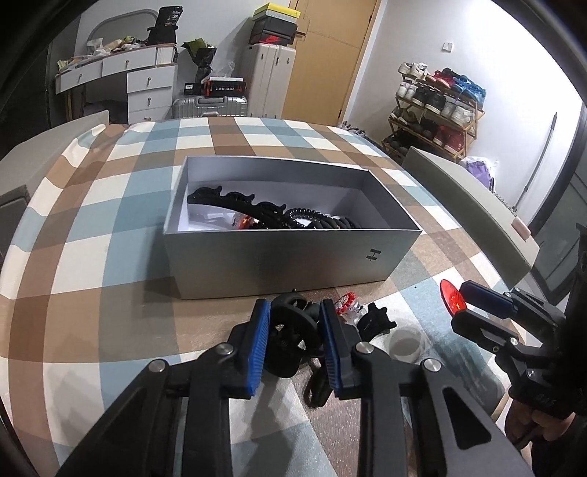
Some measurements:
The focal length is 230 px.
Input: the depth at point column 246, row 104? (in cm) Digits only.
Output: 116.8
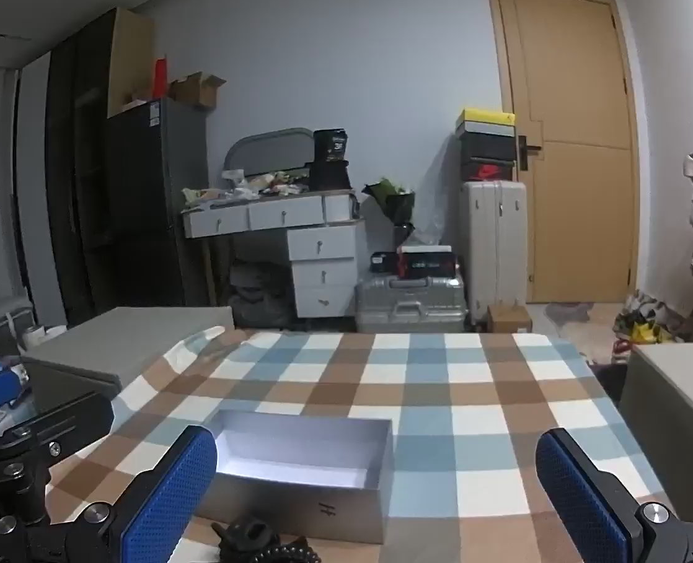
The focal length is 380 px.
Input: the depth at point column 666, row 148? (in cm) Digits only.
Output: 155.9
